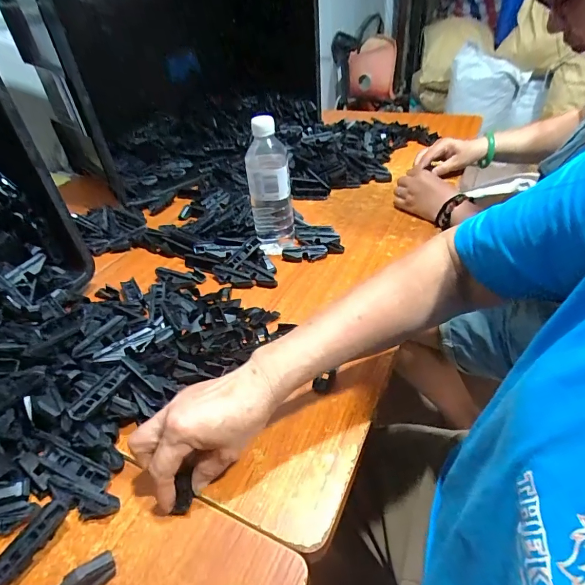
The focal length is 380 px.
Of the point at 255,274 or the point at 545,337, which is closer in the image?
the point at 545,337

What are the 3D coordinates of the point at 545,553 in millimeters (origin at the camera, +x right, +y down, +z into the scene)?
(131, 136, 200)

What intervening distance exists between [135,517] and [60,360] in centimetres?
20.6

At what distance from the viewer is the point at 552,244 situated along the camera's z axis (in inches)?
10.52

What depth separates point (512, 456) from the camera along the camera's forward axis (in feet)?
0.799

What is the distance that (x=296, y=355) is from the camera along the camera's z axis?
338 mm

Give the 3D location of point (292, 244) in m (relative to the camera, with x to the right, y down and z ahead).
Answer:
(0.000, -0.085, 0.676)

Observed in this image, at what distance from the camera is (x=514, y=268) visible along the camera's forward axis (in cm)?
30.2

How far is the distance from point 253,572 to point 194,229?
0.562 metres

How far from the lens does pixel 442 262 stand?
0.350 meters

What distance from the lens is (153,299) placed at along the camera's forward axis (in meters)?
0.566

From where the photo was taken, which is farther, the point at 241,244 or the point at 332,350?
the point at 241,244

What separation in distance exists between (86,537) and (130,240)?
1.641 feet

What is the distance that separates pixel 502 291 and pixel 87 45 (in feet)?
2.951

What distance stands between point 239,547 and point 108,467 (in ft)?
0.490

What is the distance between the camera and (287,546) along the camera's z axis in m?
0.316

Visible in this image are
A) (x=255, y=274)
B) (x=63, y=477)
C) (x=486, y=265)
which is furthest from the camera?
(x=255, y=274)

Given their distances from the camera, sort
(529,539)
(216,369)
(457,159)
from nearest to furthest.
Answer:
(529,539), (216,369), (457,159)

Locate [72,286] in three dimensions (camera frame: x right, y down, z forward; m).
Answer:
(-0.337, -0.009, 0.589)

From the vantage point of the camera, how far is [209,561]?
0.312 metres

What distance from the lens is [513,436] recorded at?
0.817 ft

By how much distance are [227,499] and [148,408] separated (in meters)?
0.130

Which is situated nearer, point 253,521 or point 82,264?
point 253,521
